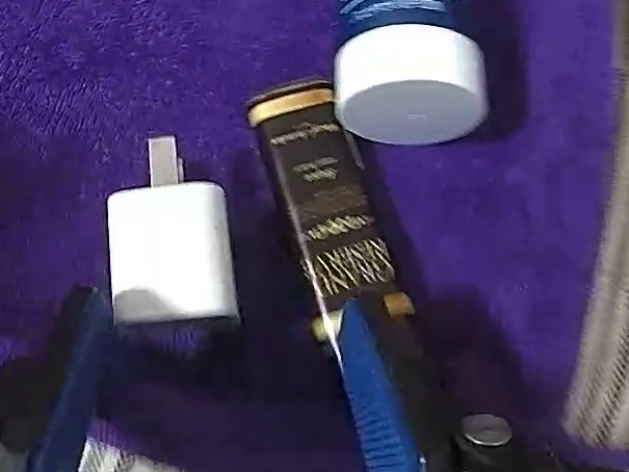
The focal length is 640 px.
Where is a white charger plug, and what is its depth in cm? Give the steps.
Pixel: (174, 242)
Edge pixels: (108, 234), (227, 226)
Apparent size = √((227 - 108)² + (234 - 226)²) = 119 px
True size ≈ 2.5 cm
Depth = focal length × true size / apparent size = 640 × 2.5 / 119 = 13.4 cm
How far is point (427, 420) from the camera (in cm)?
7.9
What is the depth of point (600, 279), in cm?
14.8
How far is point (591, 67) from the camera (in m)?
0.14
